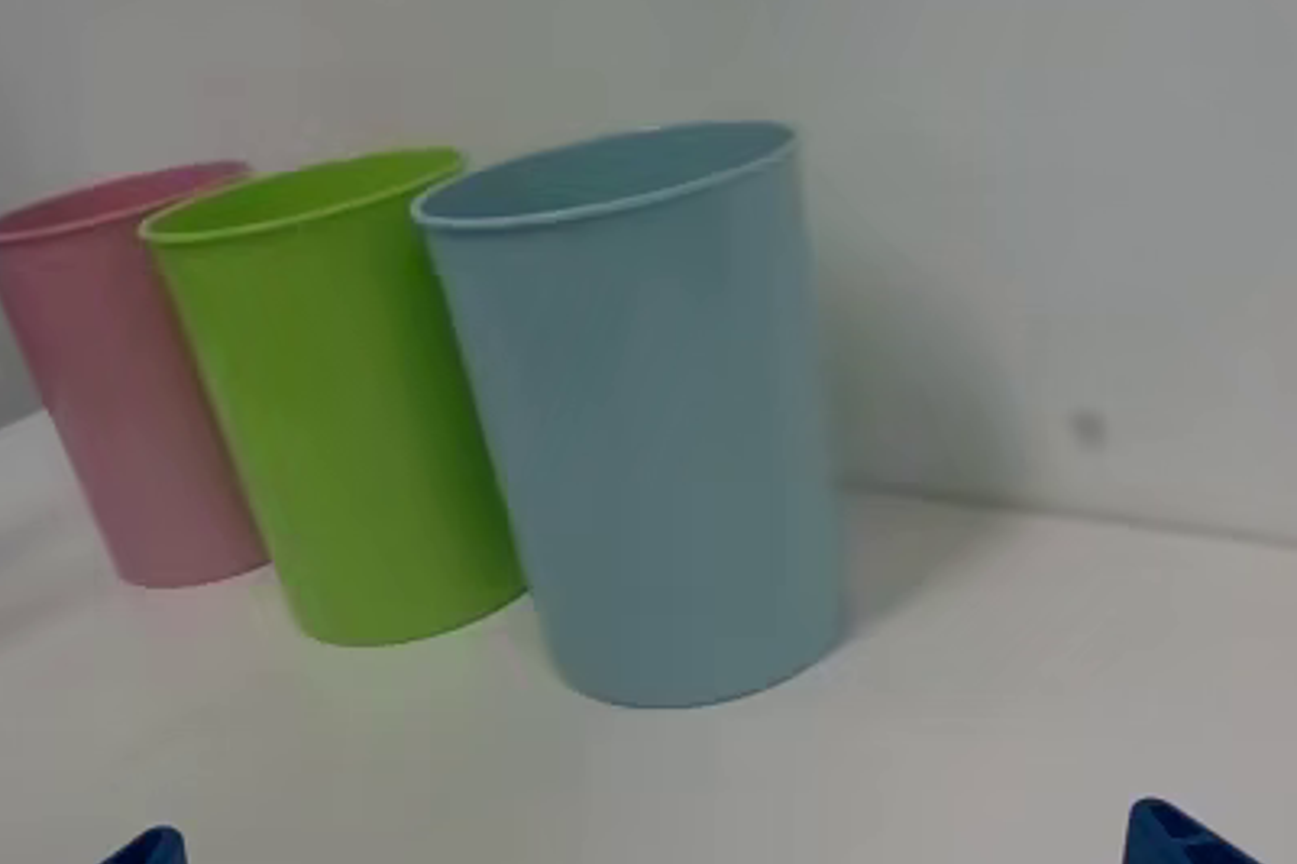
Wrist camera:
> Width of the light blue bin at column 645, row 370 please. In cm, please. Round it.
Approximately 13 cm.
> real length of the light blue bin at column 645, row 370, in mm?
around 262 mm
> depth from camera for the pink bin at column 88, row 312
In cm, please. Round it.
Estimated at 66 cm.
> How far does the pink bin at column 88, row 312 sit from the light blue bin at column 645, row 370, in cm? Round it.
It's about 36 cm.
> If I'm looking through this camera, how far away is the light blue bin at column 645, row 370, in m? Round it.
It's 0.47 m away.
